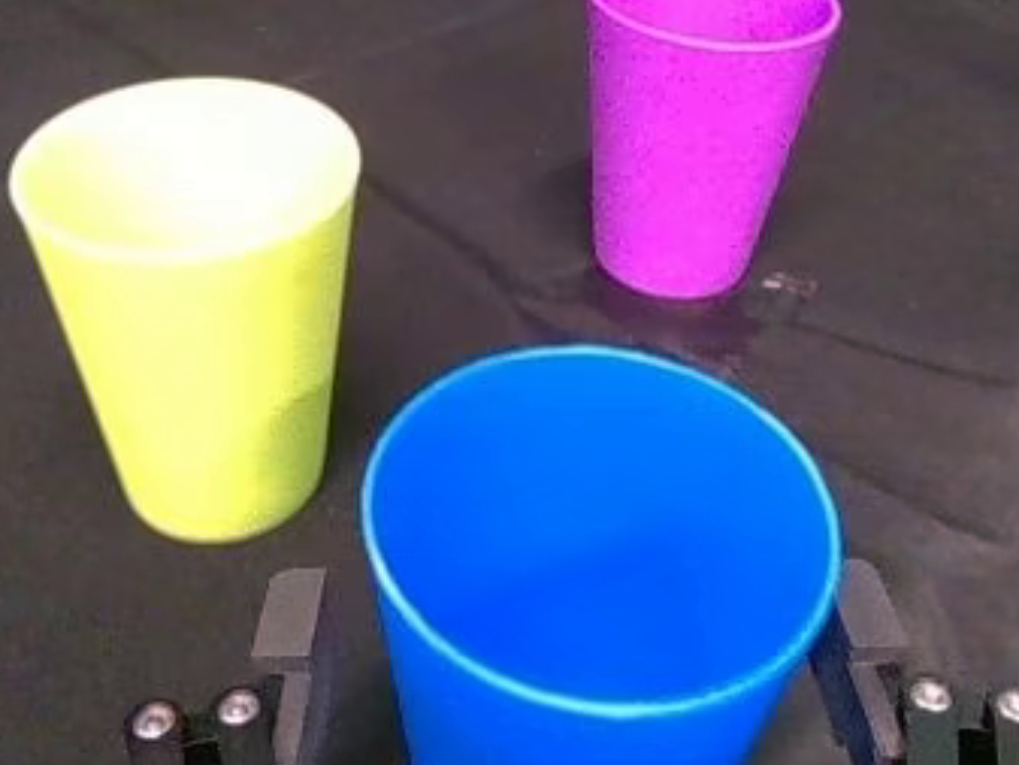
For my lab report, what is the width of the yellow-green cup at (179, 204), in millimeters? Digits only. 53
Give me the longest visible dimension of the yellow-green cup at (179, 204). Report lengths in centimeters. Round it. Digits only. 9
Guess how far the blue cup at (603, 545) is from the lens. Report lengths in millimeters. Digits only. 190
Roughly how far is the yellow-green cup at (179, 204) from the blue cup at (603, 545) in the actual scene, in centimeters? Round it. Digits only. 12
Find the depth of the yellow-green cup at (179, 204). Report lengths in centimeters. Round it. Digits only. 25
